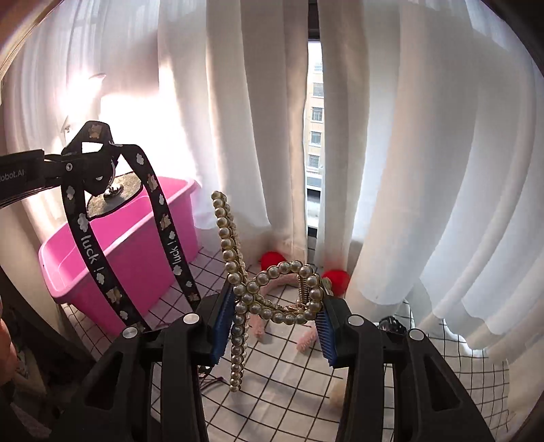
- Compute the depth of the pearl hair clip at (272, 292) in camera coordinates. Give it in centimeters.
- 40.9 centimeters
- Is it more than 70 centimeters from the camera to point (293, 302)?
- Nope
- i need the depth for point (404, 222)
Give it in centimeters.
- 21.3 centimeters
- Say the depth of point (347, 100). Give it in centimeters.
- 22.3 centimeters
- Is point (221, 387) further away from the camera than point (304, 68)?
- Yep
